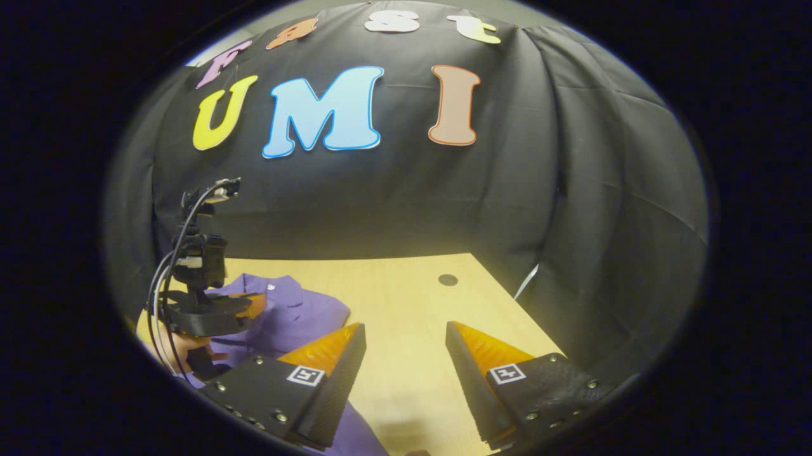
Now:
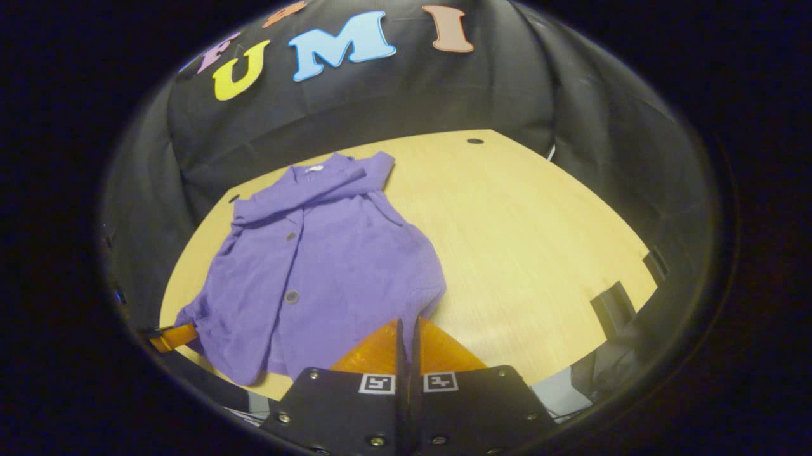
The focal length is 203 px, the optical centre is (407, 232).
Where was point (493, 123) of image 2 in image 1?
[476, 246]
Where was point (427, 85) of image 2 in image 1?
[408, 198]
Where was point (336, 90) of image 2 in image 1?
[304, 186]
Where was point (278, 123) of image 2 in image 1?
[242, 207]
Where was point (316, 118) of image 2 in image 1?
[279, 216]
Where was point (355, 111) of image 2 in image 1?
[321, 219]
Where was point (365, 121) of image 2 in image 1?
[331, 233]
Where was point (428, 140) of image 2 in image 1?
[396, 270]
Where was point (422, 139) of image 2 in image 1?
[389, 267]
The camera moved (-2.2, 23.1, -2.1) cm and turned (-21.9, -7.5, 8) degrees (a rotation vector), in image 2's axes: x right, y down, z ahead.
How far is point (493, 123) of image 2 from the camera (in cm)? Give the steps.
Same point in image 1: (476, 246)
Lens distortion: too large to triangulate
Depth ≈ 60.2 cm
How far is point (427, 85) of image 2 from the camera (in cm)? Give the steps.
Same point in image 1: (408, 198)
Lens distortion: too large to triangulate
Depth ≈ 48.8 cm
